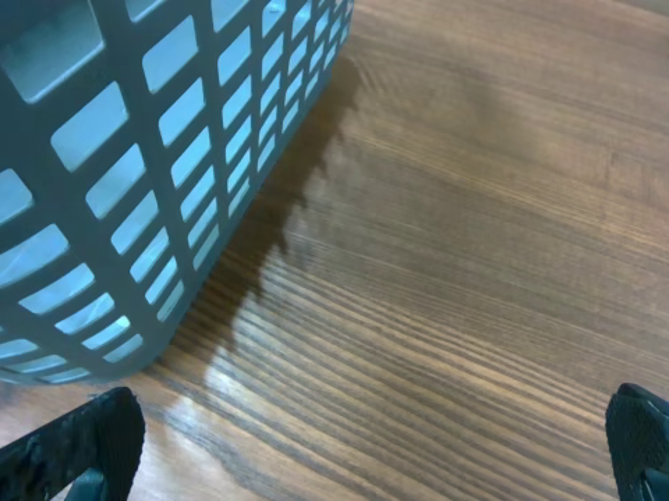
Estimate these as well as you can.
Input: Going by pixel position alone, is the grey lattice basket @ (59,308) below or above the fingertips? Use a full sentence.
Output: In the 2D image, the grey lattice basket @ (59,308) is above the fingertips.
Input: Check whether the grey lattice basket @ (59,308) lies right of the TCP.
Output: No
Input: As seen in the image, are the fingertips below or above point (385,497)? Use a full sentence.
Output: The fingertips appear above point (385,497) in the image.
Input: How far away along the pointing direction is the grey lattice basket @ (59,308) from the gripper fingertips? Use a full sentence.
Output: The forward distance from the fingertips along the approach axis to the grey lattice basket @ (59,308) is 5.1 cm.
